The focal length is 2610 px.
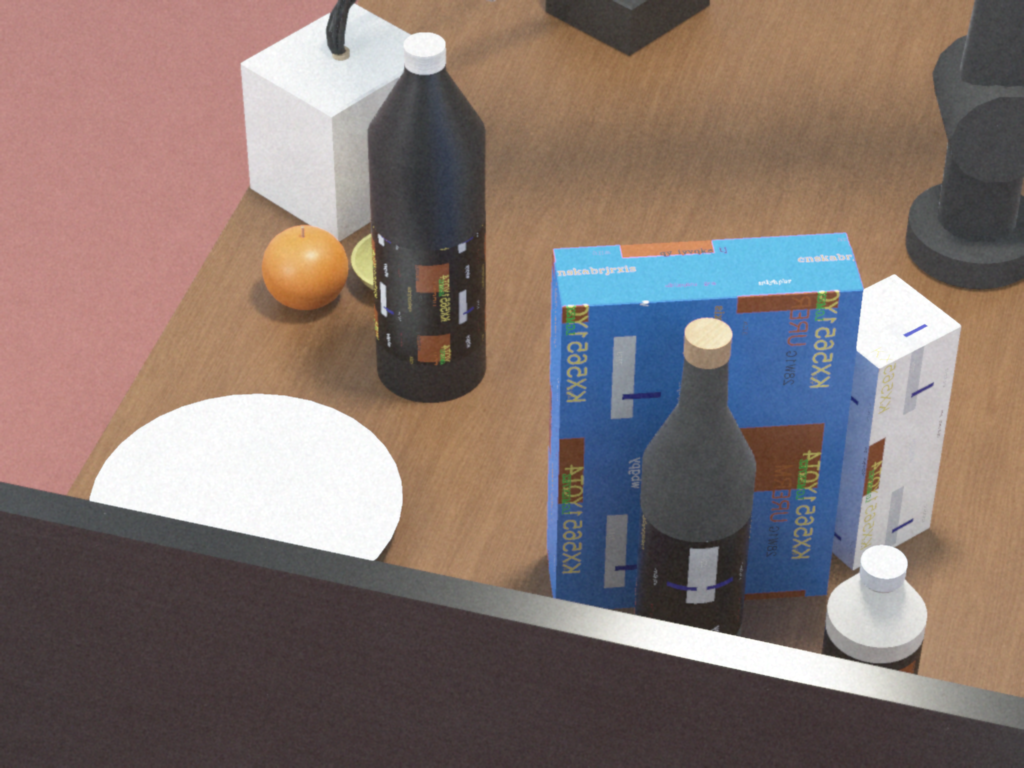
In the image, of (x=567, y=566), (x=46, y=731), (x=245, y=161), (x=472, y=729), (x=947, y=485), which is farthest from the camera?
(x=245, y=161)

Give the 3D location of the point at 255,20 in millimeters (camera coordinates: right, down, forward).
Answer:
(-348, -493, 3545)

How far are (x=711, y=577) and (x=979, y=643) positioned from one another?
23.6 centimetres

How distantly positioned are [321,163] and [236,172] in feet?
3.746

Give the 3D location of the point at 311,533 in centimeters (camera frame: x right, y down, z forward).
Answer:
(-15.0, 11.2, 195.2)

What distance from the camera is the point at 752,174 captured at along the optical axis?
7.508 feet

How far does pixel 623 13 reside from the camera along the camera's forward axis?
239.5 cm

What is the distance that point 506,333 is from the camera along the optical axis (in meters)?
2.129

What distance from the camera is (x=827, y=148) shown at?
2317 millimetres

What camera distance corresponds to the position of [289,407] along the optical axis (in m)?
2.034

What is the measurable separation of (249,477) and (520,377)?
0.240 metres

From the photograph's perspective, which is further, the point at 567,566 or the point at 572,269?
the point at 567,566

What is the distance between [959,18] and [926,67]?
0.090 meters

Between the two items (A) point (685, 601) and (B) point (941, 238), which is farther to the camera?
(B) point (941, 238)

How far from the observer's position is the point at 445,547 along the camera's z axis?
1948 mm

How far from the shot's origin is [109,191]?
3263mm

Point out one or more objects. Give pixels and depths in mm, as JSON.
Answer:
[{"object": "box", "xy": [638, 388], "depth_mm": 1758}]

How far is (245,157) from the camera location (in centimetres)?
331.7
